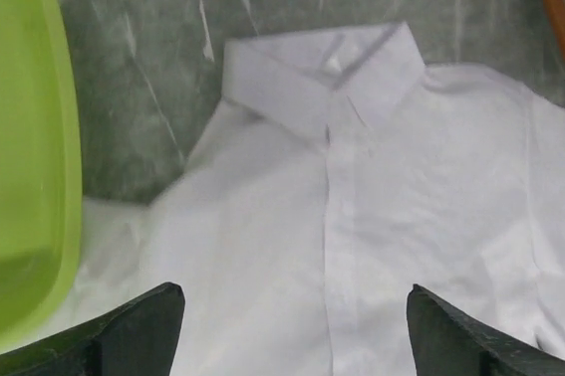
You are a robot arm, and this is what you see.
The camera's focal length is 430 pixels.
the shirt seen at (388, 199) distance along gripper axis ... 20 cm
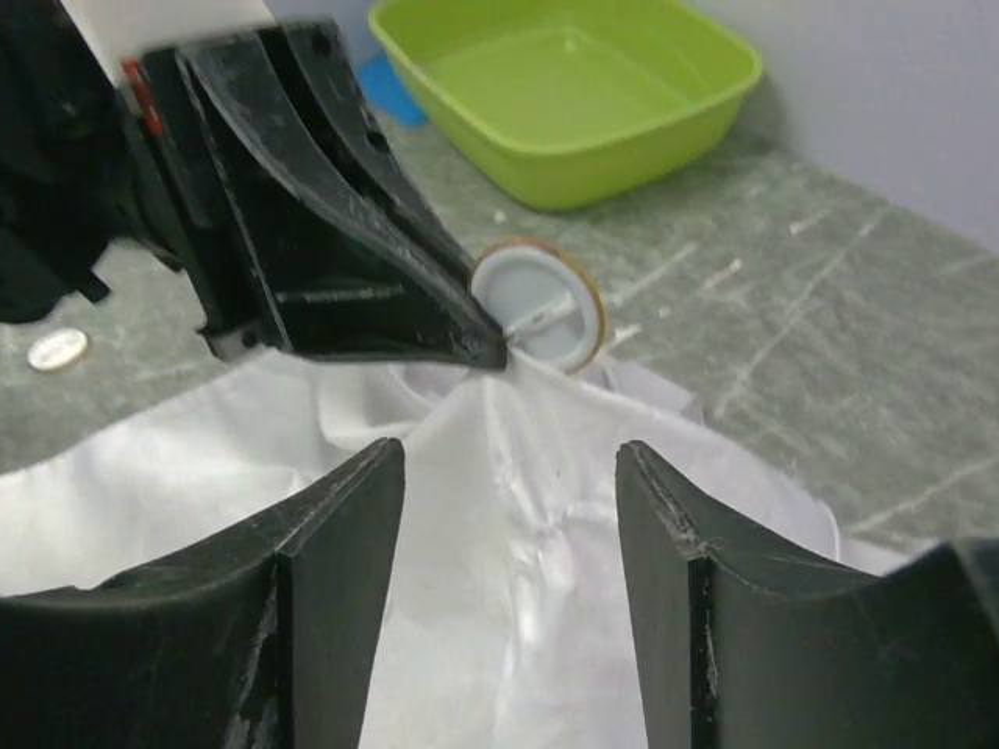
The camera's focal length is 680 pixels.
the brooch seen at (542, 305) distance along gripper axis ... 6 cm
